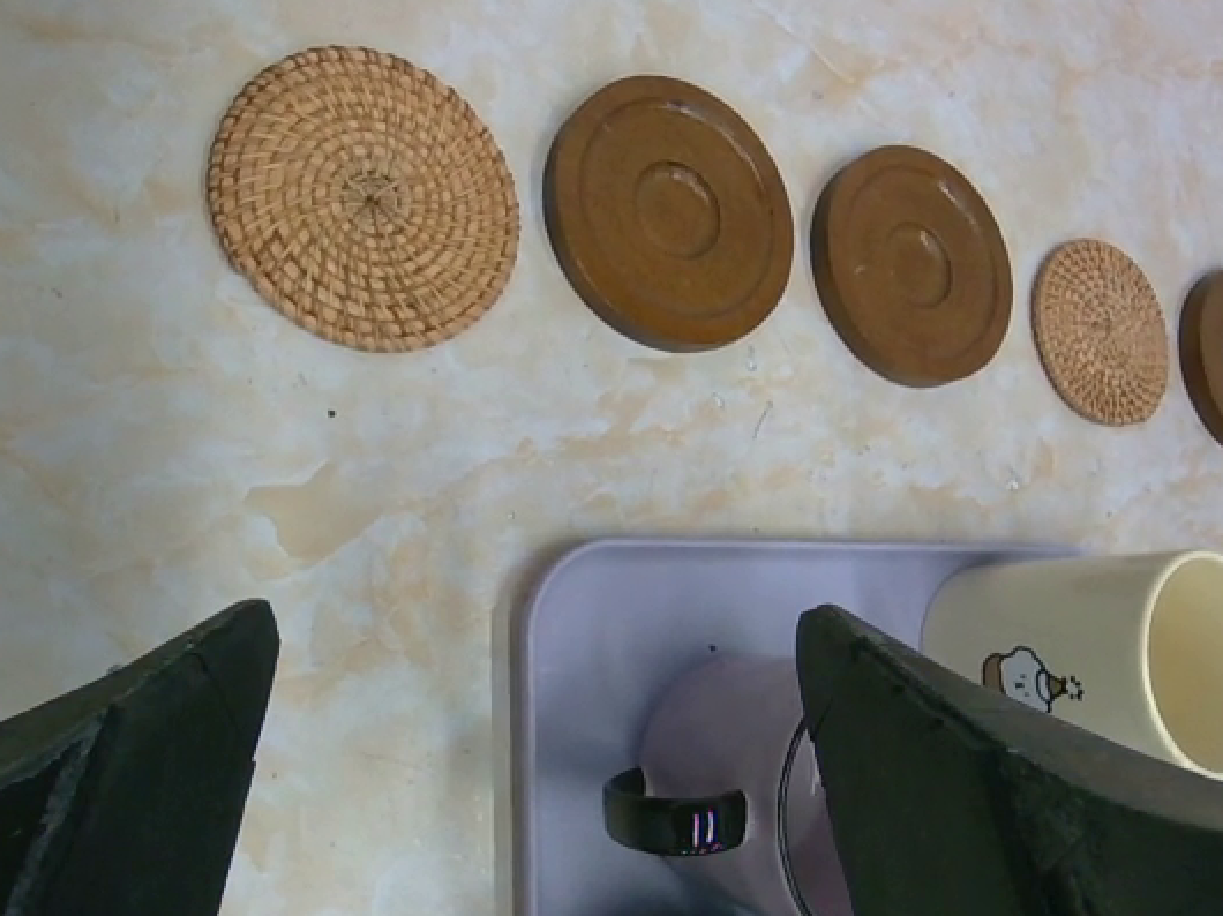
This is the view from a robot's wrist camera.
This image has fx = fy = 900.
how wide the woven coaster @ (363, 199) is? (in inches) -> 4.2
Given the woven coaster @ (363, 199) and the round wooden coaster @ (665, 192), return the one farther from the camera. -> round wooden coaster
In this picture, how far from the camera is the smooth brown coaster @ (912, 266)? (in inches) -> 15.7
